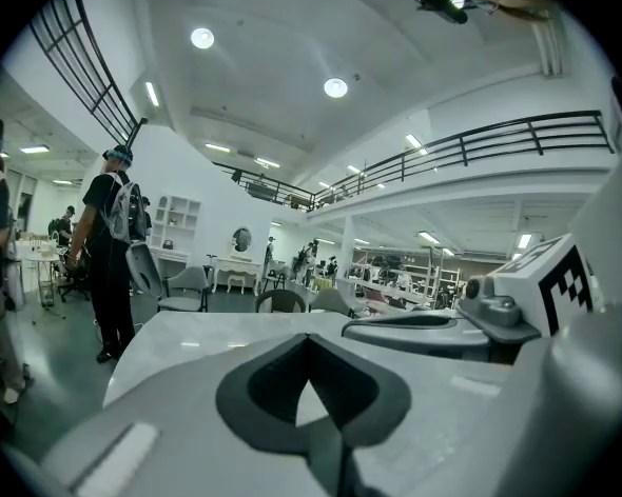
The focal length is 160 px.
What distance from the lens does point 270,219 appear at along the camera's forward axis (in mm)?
3946

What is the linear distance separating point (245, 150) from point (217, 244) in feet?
18.458

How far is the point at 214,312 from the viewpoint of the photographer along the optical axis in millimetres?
2131

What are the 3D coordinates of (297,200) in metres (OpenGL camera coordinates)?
(-0.477, 1.770, -5.741)

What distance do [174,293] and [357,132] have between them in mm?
6072

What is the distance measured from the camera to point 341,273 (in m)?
3.854

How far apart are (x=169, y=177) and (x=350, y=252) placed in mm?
4492

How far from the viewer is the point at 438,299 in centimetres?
263.7

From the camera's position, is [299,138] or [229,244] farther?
[299,138]

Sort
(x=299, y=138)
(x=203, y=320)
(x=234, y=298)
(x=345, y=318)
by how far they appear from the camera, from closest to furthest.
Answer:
(x=203, y=320) < (x=345, y=318) < (x=234, y=298) < (x=299, y=138)

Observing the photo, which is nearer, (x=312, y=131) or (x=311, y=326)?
(x=311, y=326)

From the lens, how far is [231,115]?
4.539 m

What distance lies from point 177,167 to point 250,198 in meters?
1.798

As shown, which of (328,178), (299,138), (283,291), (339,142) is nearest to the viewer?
(283,291)

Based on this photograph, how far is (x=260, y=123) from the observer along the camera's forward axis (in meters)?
4.994

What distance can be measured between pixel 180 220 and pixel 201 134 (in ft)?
18.028

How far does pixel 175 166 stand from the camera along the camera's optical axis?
8.509 feet

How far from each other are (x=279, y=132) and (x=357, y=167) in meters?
3.402

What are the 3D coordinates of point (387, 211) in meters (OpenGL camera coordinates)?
(1.604, 0.796, -3.157)

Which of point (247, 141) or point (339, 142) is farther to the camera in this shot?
point (247, 141)

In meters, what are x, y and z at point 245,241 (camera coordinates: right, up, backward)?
(-1.535, 0.169, -3.552)

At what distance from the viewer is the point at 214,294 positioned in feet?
9.342

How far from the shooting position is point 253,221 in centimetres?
367.1
